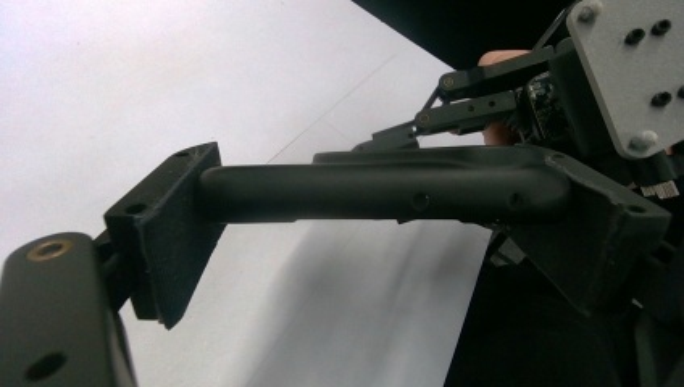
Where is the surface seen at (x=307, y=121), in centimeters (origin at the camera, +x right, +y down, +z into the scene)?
(-3.4, -6.9, 33.7)

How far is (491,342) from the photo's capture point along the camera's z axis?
0.269 meters

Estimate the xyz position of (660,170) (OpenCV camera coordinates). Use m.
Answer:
(0.129, -0.010, 0.141)

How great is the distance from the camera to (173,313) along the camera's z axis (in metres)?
0.079

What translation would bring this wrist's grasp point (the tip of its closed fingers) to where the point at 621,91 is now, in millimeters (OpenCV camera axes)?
(97, -33, 19)

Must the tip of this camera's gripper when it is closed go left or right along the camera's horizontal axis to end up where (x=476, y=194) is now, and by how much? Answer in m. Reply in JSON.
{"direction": "right", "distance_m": 0.025}

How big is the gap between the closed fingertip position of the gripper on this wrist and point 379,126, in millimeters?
275

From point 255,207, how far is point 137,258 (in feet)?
0.086

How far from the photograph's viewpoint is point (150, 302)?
74 millimetres

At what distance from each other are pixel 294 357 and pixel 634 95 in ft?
0.700

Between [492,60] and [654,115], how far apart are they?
8.2 cm

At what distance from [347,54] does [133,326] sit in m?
0.361

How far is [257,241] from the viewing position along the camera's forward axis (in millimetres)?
251

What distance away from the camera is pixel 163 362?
7.54 inches

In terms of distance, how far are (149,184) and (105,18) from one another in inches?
13.35

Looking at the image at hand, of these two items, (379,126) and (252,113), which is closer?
(252,113)

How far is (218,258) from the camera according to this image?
0.769ft

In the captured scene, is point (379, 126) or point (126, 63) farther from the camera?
point (379, 126)

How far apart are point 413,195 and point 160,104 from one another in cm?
27.8

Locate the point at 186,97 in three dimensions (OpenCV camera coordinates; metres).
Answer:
(-0.135, -0.083, 0.302)

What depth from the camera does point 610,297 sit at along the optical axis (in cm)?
7.5

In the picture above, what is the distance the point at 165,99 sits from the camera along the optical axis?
0.293 metres

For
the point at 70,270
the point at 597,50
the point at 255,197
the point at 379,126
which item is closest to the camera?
the point at 70,270

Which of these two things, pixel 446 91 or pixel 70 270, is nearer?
pixel 70 270

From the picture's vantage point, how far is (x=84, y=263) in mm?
62

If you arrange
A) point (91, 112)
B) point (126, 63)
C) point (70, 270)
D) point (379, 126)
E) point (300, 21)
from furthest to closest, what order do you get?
point (300, 21), point (379, 126), point (126, 63), point (91, 112), point (70, 270)

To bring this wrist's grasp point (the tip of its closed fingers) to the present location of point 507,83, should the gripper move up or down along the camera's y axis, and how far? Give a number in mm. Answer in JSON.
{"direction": "up", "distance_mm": 53}
